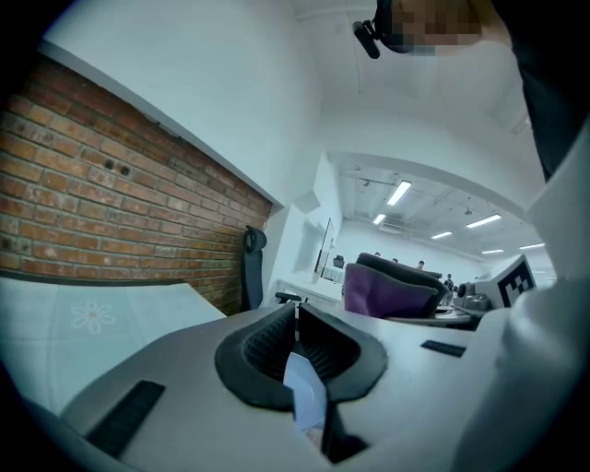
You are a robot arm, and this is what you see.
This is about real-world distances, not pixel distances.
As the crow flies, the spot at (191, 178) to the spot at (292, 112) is 97 cm.
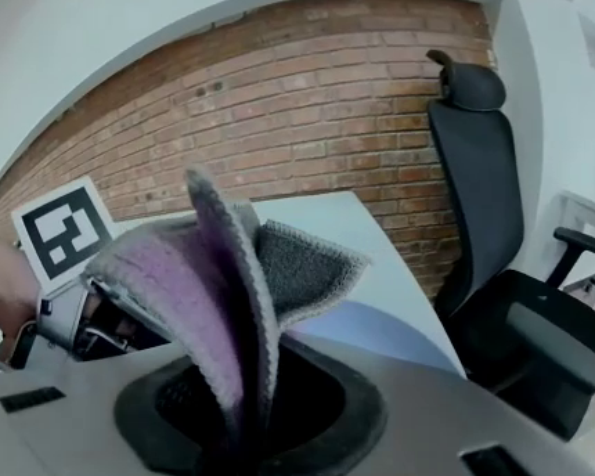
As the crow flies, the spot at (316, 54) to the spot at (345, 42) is 11 cm.
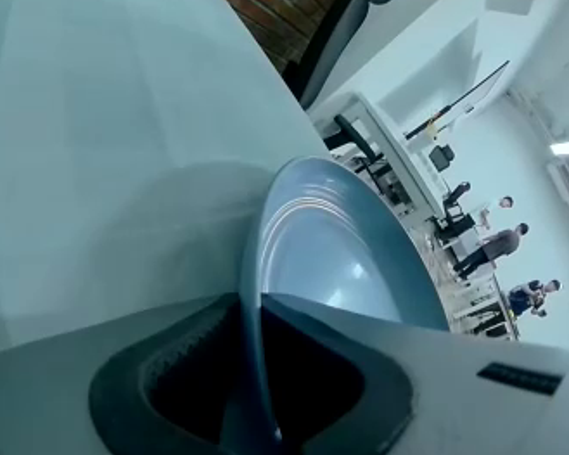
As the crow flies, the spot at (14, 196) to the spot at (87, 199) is 3 cm.
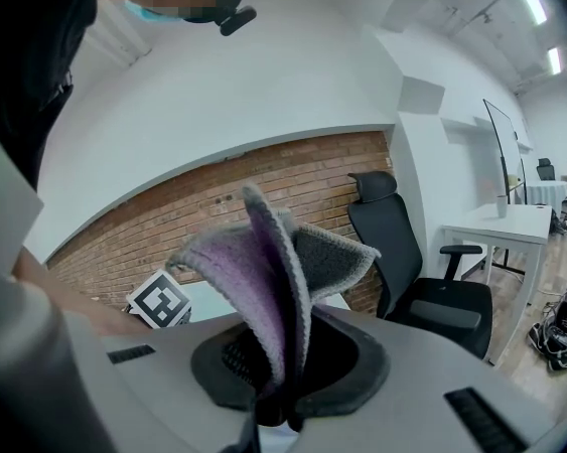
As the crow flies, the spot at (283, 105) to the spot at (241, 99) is 24 cm.
